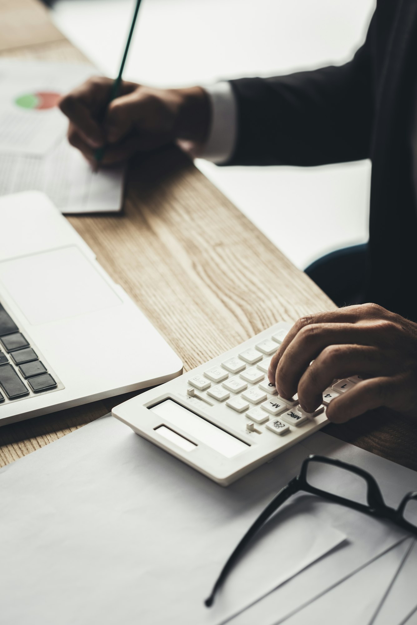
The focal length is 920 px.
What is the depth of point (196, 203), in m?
0.945
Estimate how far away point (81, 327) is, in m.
0.775
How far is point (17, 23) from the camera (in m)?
1.285
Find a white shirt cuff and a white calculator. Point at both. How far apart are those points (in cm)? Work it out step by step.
White shirt cuff: pixel (221, 123), depth ≈ 104.3 cm
White calculator: pixel (225, 411), depth ≈ 70.2 cm
Gap across the image ≈ 28.9 cm
Depth gap = 104.3 − 70.2 = 34.1 cm
Straight-line distance = √(gap across the image² + depth gap²) = √(28.9² + 34.1²) = 44.7 cm
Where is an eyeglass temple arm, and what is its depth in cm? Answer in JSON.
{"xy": [251, 533], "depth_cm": 64.4}
